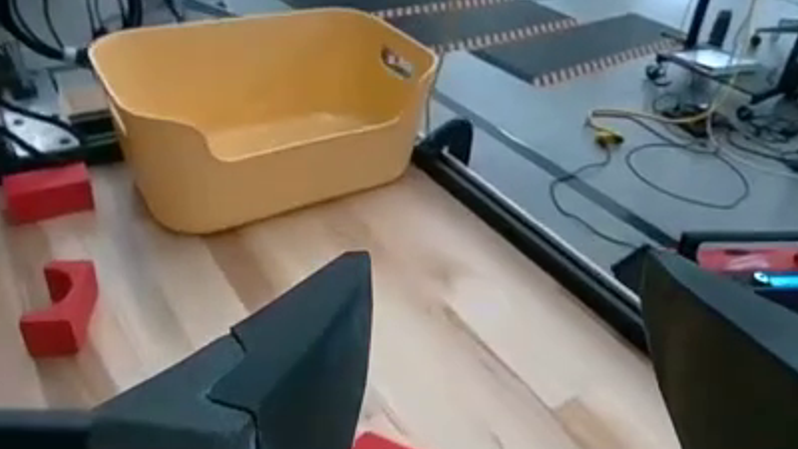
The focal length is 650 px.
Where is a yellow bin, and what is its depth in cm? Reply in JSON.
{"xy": [268, 104], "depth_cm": 67.6}
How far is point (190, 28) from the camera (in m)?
0.600
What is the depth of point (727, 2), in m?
3.654
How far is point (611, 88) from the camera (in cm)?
322.6
